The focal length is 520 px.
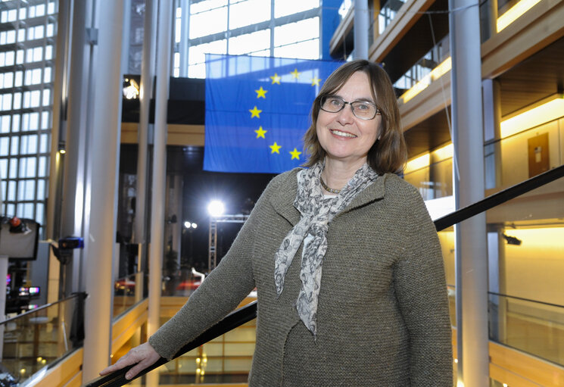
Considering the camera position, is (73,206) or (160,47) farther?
(160,47)

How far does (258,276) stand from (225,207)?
2044 centimetres

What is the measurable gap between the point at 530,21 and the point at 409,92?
591cm

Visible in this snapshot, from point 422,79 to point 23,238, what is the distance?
389 inches

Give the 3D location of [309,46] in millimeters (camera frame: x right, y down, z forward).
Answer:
(1179, -6356, 22406)

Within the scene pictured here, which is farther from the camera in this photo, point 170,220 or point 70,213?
point 170,220

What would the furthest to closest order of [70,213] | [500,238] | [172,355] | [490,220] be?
[70,213] → [500,238] → [490,220] → [172,355]

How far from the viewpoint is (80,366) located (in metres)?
7.29

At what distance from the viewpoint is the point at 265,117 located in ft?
37.0

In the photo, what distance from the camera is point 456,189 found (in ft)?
22.8

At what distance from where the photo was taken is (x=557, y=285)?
4930 mm

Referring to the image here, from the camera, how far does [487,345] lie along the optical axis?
19.0 ft

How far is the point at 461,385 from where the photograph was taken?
18.6 ft

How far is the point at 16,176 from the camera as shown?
9.86 metres

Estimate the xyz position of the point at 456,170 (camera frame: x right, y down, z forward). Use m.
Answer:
(2.36, -0.31, 7.00)

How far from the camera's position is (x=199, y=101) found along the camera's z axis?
15.4 meters

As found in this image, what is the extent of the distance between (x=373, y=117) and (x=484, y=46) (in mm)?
9049

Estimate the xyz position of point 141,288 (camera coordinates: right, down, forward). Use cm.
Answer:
(-383, 261, 1415)

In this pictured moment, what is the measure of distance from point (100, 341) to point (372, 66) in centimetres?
712

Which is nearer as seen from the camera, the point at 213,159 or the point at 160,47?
the point at 213,159

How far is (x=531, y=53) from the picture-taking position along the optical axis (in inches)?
327

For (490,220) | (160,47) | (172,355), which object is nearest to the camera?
(172,355)

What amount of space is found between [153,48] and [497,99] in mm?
9952
